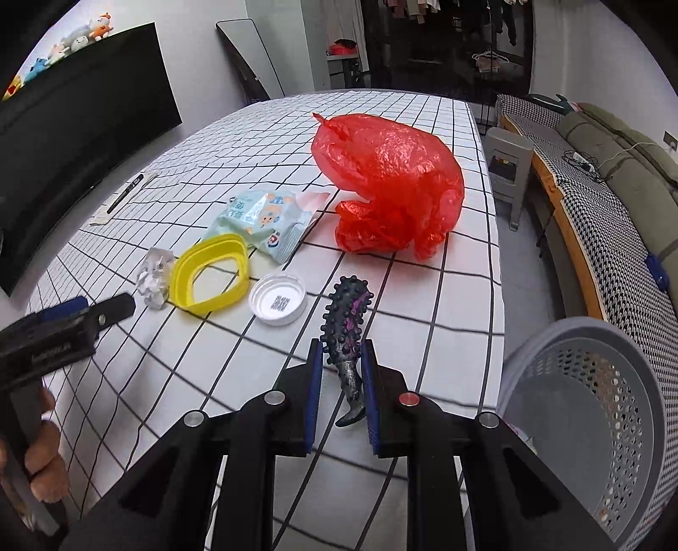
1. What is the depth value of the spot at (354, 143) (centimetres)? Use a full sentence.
The spot at (354, 143) lies at roughly 14.3 centimetres from the camera.
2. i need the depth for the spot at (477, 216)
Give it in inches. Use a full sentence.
The distance between the lens and the spot at (477, 216) is 8.5 inches.
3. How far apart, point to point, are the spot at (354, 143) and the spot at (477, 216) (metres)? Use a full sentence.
Measured in 3D, the distance from the spot at (354, 143) to the spot at (477, 216) is 0.144 metres.
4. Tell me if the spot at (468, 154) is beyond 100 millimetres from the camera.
yes
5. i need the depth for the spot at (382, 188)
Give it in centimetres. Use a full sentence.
The depth of the spot at (382, 188) is 13.5 centimetres.
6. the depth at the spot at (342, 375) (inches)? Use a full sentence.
Seen from the camera, the spot at (342, 375) lies at a depth of 4.6 inches.
